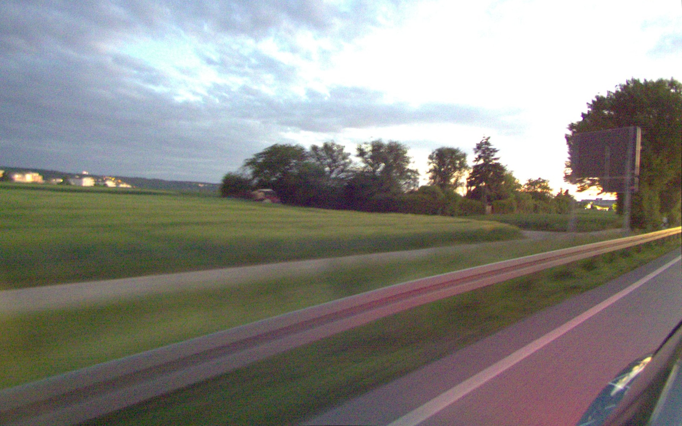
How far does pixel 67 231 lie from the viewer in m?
13.0

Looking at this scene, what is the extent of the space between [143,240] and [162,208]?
15446 millimetres

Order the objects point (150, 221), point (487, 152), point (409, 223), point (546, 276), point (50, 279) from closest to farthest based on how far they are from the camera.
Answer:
point (546, 276)
point (50, 279)
point (150, 221)
point (409, 223)
point (487, 152)

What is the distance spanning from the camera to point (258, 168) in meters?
55.6

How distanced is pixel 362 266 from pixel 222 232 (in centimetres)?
661

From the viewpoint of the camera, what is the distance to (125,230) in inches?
579

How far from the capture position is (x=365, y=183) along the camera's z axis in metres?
50.5

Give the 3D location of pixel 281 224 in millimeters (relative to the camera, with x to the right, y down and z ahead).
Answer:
(-3135, 831, 20181)

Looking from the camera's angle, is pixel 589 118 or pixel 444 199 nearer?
pixel 589 118

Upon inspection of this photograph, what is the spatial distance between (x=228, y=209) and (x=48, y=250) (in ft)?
61.9

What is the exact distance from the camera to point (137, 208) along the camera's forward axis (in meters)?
24.9

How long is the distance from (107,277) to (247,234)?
5.53 metres

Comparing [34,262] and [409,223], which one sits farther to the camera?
[409,223]

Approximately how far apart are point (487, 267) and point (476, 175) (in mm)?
67049

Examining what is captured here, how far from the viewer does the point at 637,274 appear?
832cm

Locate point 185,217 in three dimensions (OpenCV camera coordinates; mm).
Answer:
(-8638, 468, 20238)

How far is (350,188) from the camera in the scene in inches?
2062

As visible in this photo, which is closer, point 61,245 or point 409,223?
point 61,245

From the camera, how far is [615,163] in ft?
50.4

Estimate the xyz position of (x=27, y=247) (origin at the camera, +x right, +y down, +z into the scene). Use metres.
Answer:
(-8.83, 1.06, 10.07)

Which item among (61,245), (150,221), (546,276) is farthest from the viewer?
(150,221)

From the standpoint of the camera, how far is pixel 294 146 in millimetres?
53126

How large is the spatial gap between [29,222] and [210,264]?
10.3 m
